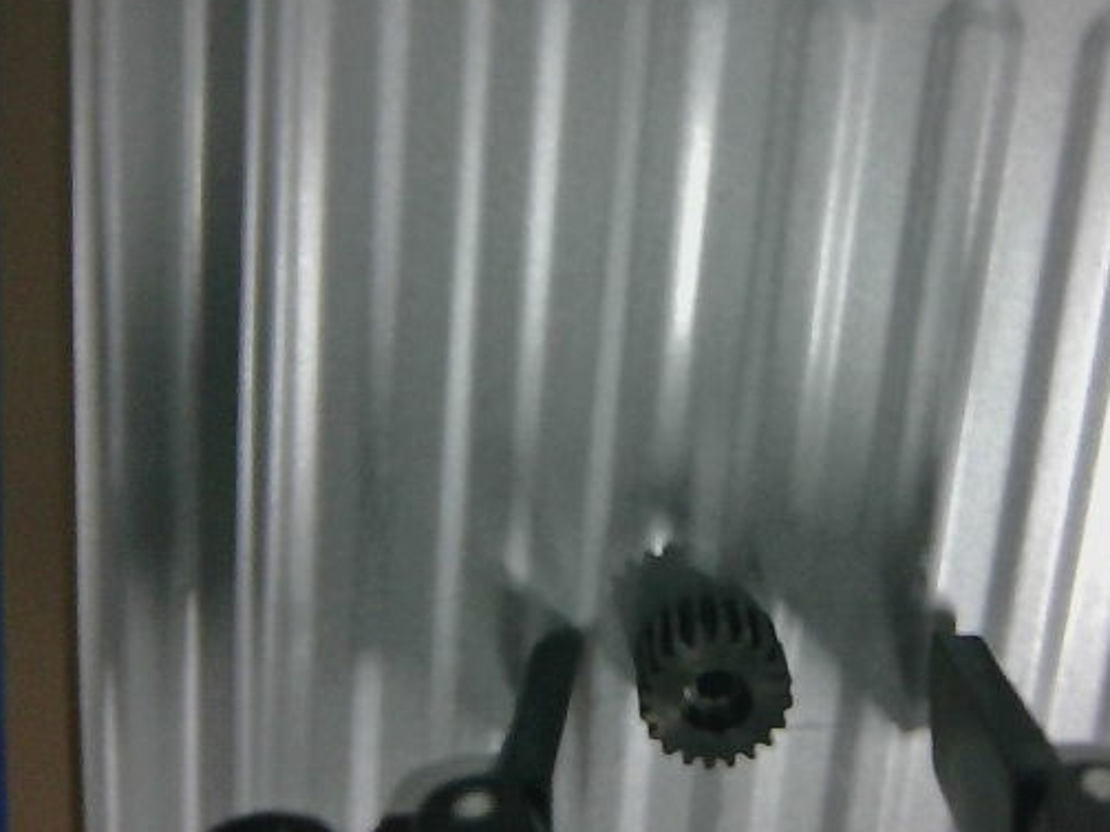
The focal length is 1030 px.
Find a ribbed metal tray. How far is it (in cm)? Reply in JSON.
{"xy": [857, 201], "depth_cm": 14.1}
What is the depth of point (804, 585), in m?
0.151
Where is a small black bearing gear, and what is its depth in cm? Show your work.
Location: (709, 658)
Edges: (700, 573), (723, 759)
Apparent size = √((723 - 700)² + (759 - 573)²) = 187 px
Actual size ≈ 2.5 cm
Distance from the camera = focal length · actual size / apparent size = 1030 · 2.5 / 187 = 13.8 cm
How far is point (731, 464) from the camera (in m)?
0.147
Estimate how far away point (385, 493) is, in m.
0.145
